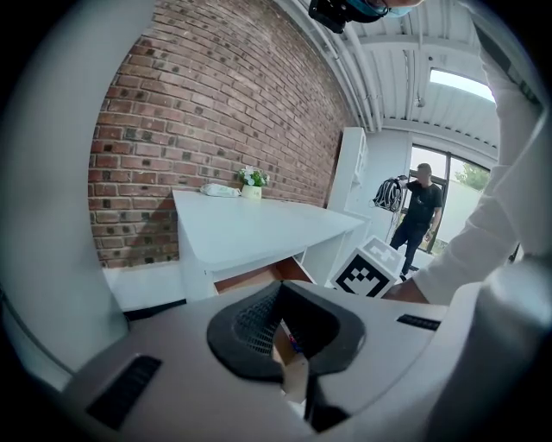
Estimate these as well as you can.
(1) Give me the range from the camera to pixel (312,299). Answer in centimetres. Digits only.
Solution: 7.7
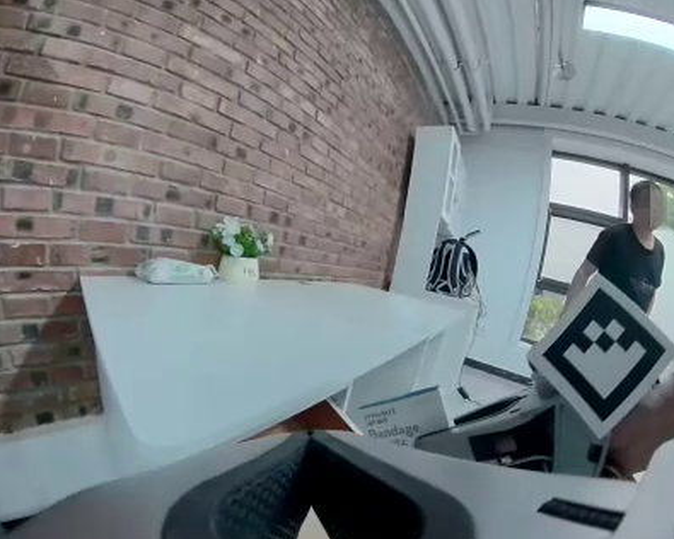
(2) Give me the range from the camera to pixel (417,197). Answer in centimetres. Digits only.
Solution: 176.9
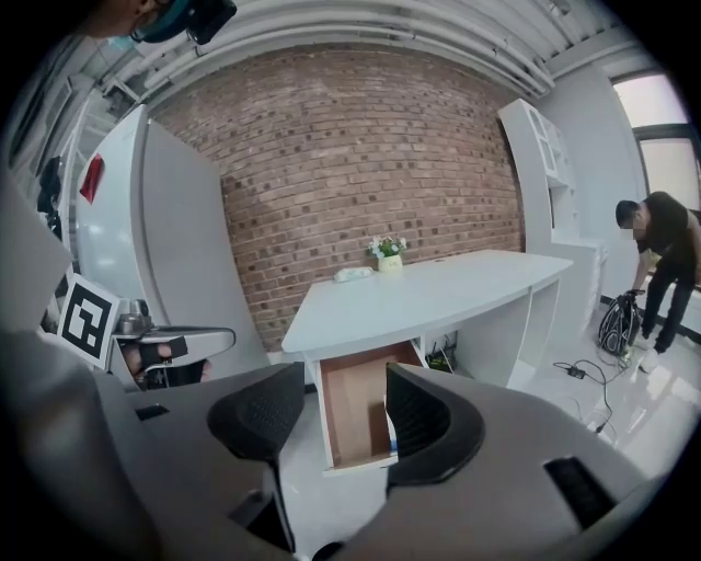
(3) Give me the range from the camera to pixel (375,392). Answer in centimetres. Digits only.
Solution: 43.1
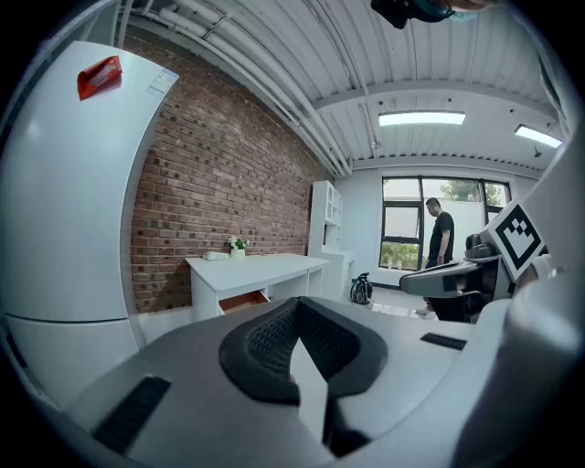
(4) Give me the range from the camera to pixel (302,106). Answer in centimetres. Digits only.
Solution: 136.6
